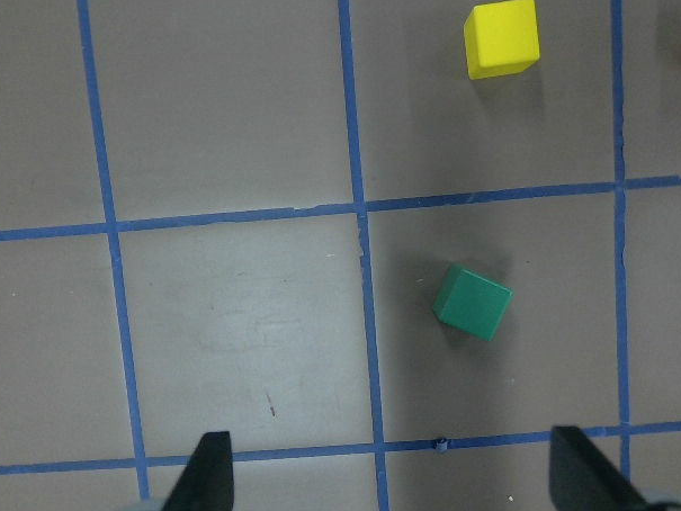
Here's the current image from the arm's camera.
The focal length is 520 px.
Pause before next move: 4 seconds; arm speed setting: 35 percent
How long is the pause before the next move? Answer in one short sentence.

The pause before the next move is 4 seconds.

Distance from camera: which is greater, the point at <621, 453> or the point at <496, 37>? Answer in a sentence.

Between the point at <621, 453> and the point at <496, 37>, the greater distance from the camera belongs to the point at <621, 453>.

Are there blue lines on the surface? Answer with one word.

Yes

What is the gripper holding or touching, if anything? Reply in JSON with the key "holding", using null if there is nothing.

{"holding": null}

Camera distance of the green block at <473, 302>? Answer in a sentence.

The green block at <473, 302> has a depth from the camera of 446 millimetres.

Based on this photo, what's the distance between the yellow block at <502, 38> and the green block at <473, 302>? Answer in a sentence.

The real-world distance between the yellow block at <502, 38> and the green block at <473, 302> is approximately 219 millimetres.

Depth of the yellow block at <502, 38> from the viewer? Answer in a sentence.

The distance from the camera to the yellow block at <502, 38> is 423 millimetres.

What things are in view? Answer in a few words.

Yellow block, green block, blue grid lines, gripper fingers

